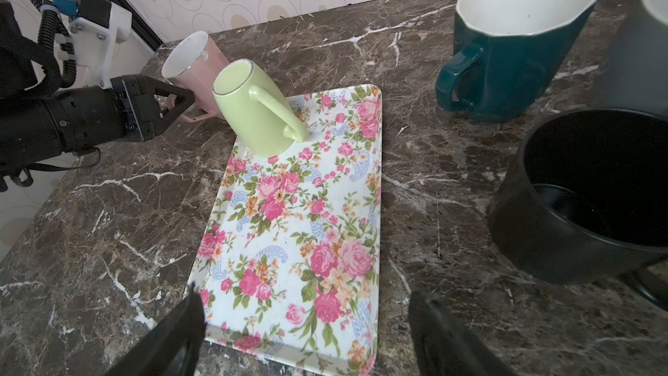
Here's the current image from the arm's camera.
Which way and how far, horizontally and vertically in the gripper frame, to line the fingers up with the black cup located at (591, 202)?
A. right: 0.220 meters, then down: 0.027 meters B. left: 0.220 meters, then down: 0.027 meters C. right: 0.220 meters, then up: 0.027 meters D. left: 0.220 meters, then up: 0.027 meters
A. right: 0.220 meters, then down: 0.027 meters
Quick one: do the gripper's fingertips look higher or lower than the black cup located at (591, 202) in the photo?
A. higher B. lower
B. lower
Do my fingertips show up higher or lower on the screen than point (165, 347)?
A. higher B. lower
A. higher
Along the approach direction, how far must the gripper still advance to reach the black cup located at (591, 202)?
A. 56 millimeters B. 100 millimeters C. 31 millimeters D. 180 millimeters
B. 100 millimeters
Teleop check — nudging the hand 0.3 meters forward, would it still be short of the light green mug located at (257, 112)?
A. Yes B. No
B. No
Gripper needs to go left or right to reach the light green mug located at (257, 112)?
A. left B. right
A. left
